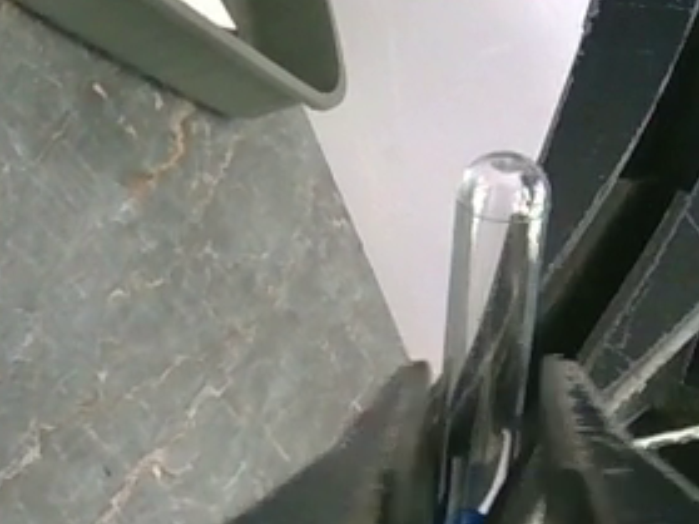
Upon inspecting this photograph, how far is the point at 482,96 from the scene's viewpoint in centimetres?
70.4

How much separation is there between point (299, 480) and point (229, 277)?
0.428 meters

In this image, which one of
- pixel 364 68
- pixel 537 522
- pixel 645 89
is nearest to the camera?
pixel 537 522

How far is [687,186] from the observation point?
0.184 m

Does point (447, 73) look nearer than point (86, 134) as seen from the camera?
No

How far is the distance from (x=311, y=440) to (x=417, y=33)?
322 millimetres

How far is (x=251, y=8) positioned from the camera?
64.1 centimetres

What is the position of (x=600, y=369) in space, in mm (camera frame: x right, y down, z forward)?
(40, 17, 154)

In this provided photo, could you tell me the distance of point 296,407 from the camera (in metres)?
0.535

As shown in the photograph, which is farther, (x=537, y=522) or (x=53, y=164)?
(x=53, y=164)

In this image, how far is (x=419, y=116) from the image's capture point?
722mm

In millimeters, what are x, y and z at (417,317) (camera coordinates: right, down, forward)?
(51, 41, 735)

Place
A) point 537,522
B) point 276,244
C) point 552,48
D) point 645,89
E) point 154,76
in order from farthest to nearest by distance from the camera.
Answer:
point 552,48 > point 276,244 > point 154,76 > point 645,89 > point 537,522

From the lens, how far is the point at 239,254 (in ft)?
1.793

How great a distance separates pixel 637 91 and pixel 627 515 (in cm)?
10.7

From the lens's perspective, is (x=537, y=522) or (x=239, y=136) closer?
(x=537, y=522)

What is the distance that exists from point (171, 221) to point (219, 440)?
0.111 meters

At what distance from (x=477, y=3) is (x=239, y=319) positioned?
0.312 meters

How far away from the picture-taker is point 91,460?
0.389 m

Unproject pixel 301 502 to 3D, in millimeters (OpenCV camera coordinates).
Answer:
(-4, 23, 95)

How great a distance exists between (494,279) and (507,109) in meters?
0.584

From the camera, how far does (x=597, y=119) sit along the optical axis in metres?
0.177

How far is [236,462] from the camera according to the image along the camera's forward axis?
0.470 meters
